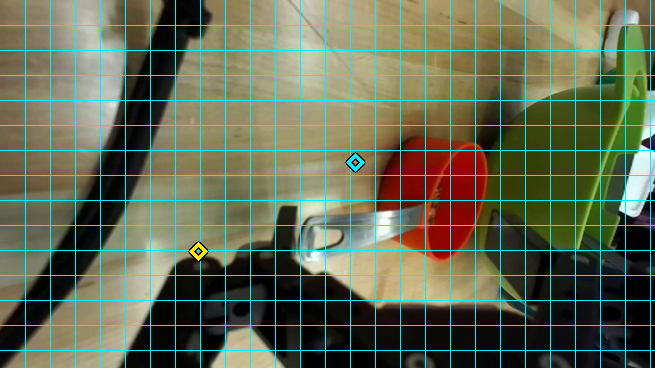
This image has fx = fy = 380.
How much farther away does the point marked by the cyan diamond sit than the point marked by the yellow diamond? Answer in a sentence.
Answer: That's about 0.053 metres.
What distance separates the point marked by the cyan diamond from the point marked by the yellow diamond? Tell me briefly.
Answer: Around 0.092 metres.
